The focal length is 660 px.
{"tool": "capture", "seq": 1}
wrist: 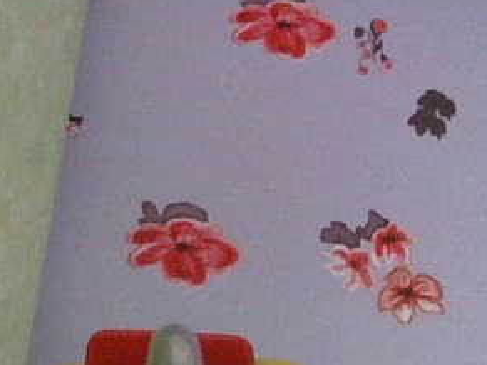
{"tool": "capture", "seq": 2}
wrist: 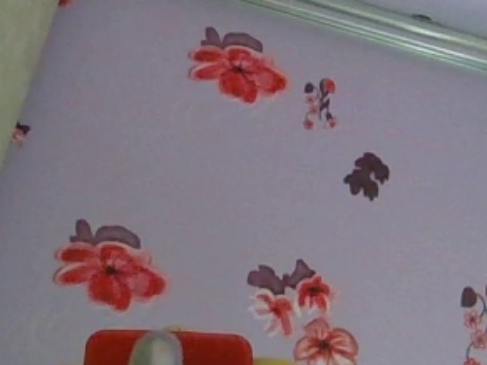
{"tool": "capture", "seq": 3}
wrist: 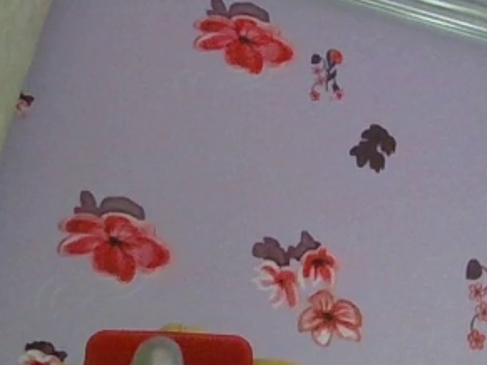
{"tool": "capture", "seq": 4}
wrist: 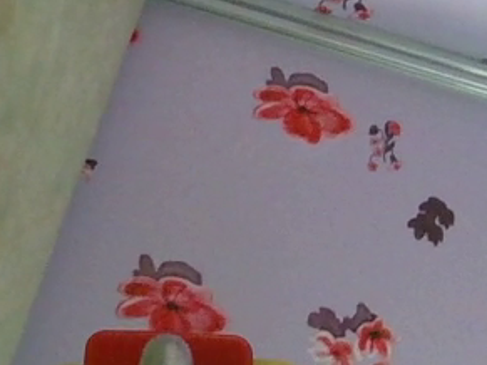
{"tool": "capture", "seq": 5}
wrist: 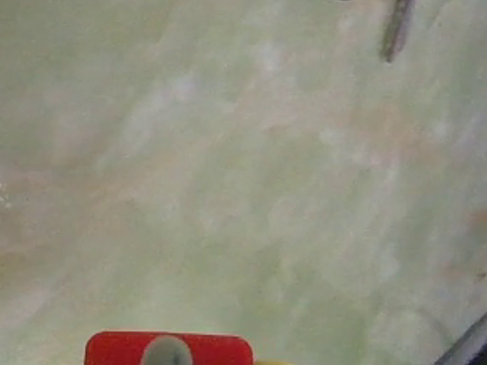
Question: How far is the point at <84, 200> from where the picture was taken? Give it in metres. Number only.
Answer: 0.125

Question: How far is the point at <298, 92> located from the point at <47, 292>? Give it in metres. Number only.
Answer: 0.082

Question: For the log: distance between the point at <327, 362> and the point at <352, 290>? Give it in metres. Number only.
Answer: 0.032

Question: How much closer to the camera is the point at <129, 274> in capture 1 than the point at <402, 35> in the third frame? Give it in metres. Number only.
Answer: 0.117

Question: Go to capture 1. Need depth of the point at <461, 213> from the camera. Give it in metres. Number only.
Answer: 0.739

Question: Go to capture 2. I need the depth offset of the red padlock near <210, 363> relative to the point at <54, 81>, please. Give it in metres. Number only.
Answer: -0.636

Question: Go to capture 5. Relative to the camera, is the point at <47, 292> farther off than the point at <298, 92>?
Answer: Nope

